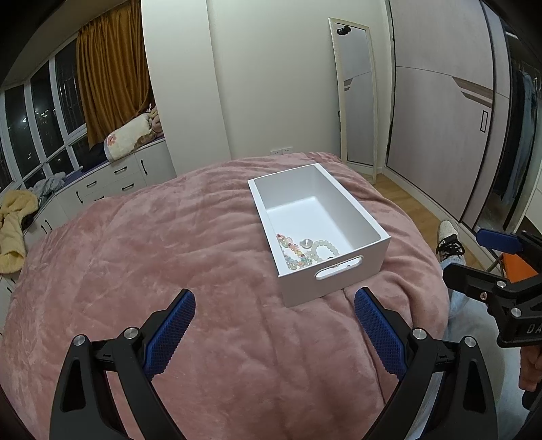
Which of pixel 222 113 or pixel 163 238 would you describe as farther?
pixel 222 113

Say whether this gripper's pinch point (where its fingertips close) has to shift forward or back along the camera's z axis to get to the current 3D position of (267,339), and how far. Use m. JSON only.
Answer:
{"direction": "forward", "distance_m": 0.169}

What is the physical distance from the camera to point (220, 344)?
0.30 meters

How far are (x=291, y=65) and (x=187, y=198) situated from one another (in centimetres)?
114.3

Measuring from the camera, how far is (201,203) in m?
0.58

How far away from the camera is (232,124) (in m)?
1.21

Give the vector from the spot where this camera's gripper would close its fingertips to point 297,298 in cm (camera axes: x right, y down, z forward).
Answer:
(4.0, 7.2, 19.4)

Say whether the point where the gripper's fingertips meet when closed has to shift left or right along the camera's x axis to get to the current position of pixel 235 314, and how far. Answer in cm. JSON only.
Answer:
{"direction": "left", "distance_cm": 6.4}

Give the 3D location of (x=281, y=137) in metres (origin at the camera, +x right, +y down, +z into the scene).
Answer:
(0.059, -0.682, 1.371)

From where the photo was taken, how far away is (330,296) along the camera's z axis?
343 mm

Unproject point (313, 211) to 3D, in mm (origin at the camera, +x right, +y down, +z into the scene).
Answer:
(102, -53, 511)

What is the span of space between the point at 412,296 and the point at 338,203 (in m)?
0.24

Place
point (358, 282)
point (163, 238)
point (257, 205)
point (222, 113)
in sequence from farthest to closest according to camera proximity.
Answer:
1. point (222, 113)
2. point (163, 238)
3. point (257, 205)
4. point (358, 282)

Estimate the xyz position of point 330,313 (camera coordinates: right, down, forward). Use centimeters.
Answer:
(9.5, 13.3, 31.6)

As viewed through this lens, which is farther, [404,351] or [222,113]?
[222,113]

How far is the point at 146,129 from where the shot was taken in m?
1.20

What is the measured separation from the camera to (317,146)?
4.859 feet

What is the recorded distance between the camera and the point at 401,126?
1.33 m

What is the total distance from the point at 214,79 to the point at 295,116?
2.033ft

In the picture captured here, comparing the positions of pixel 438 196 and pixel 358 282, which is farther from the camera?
pixel 438 196

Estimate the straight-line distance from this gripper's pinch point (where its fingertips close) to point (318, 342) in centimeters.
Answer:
21.2

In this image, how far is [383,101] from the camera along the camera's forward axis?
129.5 centimetres

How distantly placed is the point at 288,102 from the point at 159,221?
1.16 m

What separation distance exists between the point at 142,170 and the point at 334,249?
1.62 metres

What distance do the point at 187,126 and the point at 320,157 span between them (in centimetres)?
83.2

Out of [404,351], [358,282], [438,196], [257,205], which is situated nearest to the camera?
[404,351]

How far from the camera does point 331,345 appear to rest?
10.73 inches
